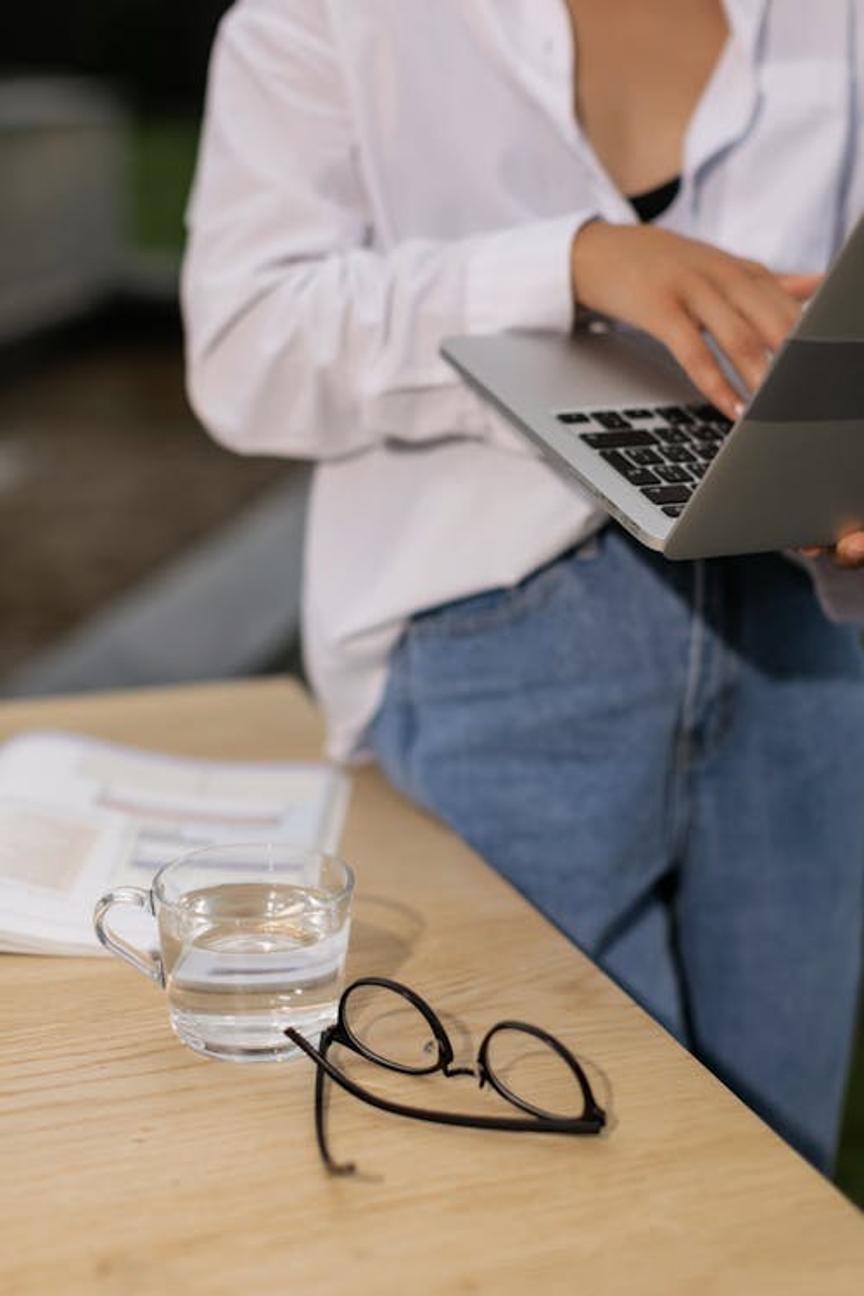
Q: Is the surface at (571, 851) nearer the camera than the eyeglass lens at (391, 1029), or is it the reverse?
A: In the comparison between the surface at (571, 851) and the eyeglass lens at (391, 1029), the closer to the camera is the eyeglass lens at (391, 1029).
Q: How far from the surface at (324, 344) is the eyeglasses at (427, 1053)?
A: The eyeglasses at (427, 1053) and the surface at (324, 344) are 0.41 m apart.
Q: I want to know how far the glass mug at (242, 946) is from the camera.
A: The distance from the camera to the glass mug at (242, 946) is 1.16 m.
Q: Which is the more faraway one, the surface at (381, 301) or the eyeglasses at (427, 1053)?
A: Out of the surface at (381, 301) and the eyeglasses at (427, 1053), the one further from the camera is the surface at (381, 301).
Q: For this image, is the surface at (324, 344) less than 3.3 m away from the camera?
A: Yes.
Q: How much distance lies between the glass mug at (242, 946) and the surface at (381, 301), point to point?
A: A string stretched from the glass mug at (242, 946) to the surface at (381, 301) would measure 0.38 m.
